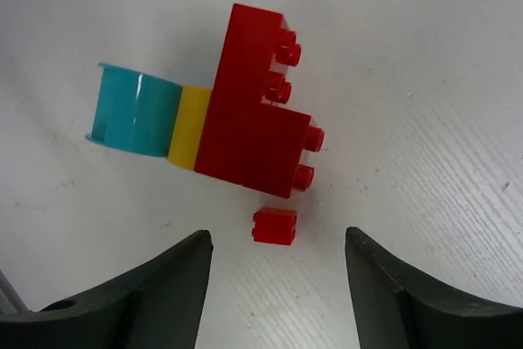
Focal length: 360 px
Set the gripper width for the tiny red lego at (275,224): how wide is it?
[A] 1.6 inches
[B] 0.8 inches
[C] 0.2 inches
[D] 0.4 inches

[B]

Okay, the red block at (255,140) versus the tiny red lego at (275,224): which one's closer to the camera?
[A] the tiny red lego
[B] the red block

[B]

